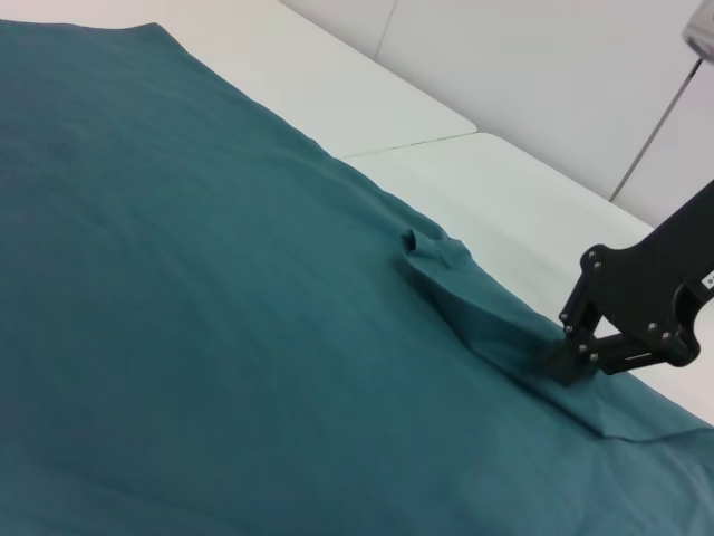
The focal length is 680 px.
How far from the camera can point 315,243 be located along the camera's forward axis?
1.590ft

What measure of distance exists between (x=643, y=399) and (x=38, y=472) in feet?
1.217

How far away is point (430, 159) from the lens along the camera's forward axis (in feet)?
2.356

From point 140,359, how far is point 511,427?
21.0 cm

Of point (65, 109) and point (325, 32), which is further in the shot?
point (325, 32)

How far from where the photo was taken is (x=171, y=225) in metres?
0.441

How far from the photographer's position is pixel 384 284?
18.62 inches

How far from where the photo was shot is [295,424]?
335 millimetres

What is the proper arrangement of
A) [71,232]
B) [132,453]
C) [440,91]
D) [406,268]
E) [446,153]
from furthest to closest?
[440,91]
[446,153]
[406,268]
[71,232]
[132,453]

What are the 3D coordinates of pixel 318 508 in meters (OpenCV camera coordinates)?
(-0.014, 0.104, 0.300)

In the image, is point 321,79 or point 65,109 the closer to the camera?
point 65,109

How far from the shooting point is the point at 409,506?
1.047 ft

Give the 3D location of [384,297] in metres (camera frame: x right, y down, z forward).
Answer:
(0.024, 0.018, 0.458)

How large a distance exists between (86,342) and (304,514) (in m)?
0.134

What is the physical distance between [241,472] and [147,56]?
494 mm

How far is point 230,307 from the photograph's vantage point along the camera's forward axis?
0.392 metres

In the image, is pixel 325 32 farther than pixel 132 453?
Yes

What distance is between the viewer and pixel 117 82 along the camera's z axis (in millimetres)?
593

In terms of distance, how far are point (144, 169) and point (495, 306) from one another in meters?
0.268

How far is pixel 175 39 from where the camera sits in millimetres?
738

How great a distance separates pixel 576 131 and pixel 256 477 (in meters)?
0.669

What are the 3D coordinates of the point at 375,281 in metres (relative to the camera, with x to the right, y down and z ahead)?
(0.018, 0.007, 0.470)

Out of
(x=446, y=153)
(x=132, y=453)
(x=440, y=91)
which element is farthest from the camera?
(x=440, y=91)
